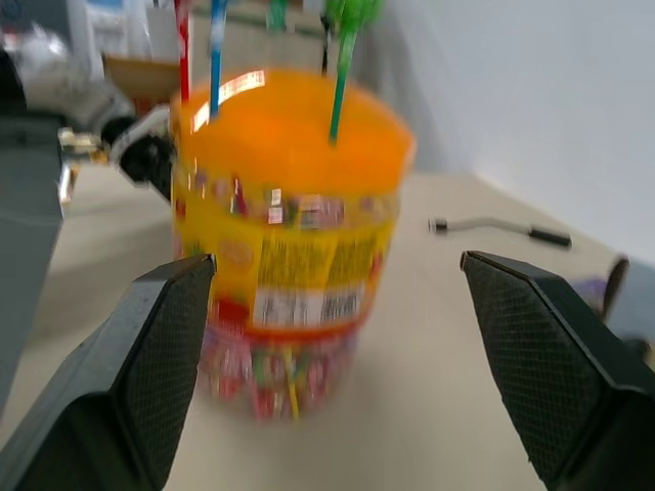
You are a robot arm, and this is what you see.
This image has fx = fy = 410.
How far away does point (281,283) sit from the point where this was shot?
0.217 meters
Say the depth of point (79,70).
0.399 meters
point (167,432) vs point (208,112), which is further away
Point (208,112)
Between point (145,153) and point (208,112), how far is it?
0.264 meters
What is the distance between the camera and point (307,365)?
0.257 meters
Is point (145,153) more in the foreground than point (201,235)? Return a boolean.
False
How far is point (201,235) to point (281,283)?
0.051 meters
